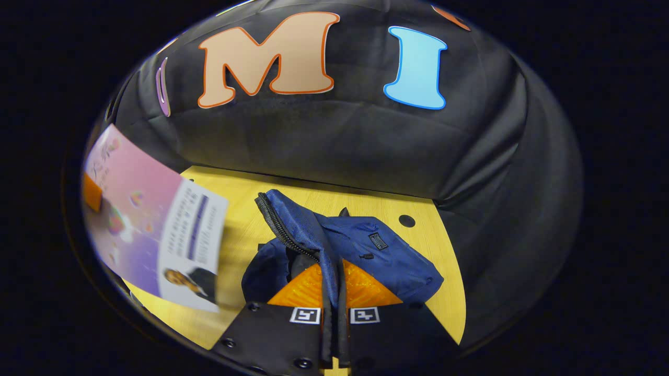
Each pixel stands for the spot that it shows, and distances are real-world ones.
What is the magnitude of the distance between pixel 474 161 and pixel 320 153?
485 millimetres

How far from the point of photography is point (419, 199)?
0.590 metres

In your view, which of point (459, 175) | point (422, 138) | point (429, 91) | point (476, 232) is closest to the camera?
point (429, 91)

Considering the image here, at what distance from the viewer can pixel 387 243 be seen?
36.8 cm

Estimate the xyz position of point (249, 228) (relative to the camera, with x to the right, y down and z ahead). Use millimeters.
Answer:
(-231, 108, 404)

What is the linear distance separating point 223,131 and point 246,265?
17.88 inches

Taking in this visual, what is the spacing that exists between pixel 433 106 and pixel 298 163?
0.426 meters

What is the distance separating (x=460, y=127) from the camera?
0.324 m

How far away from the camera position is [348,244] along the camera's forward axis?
0.360 meters

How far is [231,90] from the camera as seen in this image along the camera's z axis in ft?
1.007

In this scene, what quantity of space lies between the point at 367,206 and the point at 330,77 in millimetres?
435

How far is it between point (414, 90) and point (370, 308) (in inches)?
17.36

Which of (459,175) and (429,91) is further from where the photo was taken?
(459,175)

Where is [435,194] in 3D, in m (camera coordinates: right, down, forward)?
(0.353, 0.003, 0.519)

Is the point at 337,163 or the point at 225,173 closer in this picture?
the point at 337,163

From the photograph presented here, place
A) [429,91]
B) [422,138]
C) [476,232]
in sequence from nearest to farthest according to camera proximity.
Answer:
[429,91] < [422,138] < [476,232]

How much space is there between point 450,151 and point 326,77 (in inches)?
15.64

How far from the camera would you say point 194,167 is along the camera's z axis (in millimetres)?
638

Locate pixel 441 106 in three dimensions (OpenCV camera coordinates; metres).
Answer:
(0.262, -0.243, 0.299)

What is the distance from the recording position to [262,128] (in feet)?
1.363

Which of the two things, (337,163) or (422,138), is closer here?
(422,138)

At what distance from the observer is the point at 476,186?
44.7 centimetres

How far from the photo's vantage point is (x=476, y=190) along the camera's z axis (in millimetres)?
461
